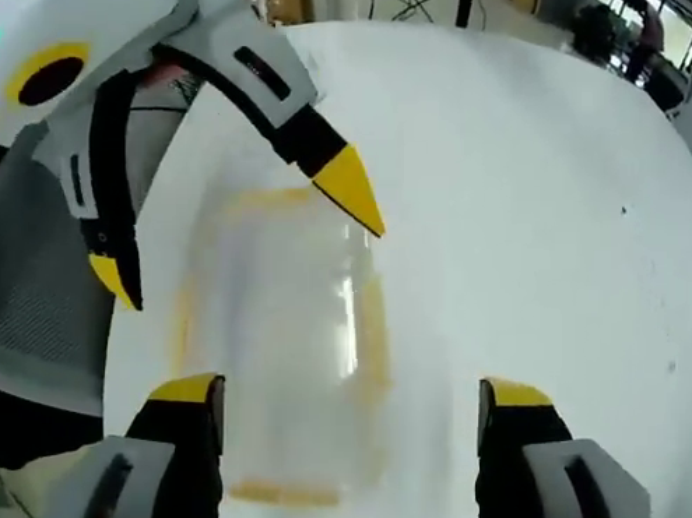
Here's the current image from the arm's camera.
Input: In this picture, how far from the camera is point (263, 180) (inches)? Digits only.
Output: 10.9
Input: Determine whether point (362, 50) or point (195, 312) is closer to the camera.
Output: point (195, 312)
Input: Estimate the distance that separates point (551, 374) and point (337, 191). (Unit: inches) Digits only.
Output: 8.7
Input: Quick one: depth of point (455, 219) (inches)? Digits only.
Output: 9.8
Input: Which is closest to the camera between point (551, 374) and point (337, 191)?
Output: point (337, 191)
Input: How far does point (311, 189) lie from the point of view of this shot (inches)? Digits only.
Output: 10.5
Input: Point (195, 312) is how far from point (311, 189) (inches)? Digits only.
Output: 6.0
